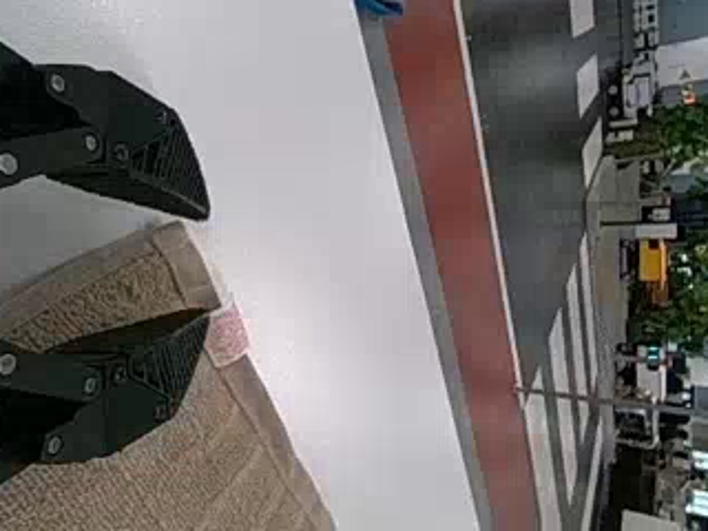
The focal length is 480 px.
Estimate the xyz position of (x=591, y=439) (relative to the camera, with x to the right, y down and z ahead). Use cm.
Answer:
(312.6, 228.5, 614.0)

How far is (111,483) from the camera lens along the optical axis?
18.1 centimetres

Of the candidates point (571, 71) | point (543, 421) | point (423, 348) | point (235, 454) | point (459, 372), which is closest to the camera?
point (235, 454)

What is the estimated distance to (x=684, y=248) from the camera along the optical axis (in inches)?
439.56

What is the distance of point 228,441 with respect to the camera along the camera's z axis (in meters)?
0.226

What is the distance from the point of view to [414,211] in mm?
2179

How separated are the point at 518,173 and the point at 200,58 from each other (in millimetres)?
3662

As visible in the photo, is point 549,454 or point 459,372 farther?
point 549,454

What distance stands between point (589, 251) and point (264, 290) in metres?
6.685

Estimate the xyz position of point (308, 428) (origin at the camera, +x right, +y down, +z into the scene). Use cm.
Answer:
(-2.7, 9.7, 28.8)

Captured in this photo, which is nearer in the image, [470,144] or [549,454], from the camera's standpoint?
[470,144]

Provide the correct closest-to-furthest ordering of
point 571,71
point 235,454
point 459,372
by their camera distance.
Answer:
point 235,454, point 459,372, point 571,71

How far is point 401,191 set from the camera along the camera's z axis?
6.785 feet

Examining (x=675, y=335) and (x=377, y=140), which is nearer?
(x=377, y=140)

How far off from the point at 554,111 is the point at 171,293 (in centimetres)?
514.5

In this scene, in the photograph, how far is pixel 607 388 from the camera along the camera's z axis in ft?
23.367

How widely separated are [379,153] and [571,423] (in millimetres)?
5597

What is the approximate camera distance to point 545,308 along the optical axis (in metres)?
4.213

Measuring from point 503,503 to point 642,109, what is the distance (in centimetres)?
755.3

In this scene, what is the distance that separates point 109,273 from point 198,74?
103mm

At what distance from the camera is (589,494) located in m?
6.049

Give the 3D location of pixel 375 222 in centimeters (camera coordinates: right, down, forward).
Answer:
(1.6, -3.1, 34.7)

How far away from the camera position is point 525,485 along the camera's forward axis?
3.720 m
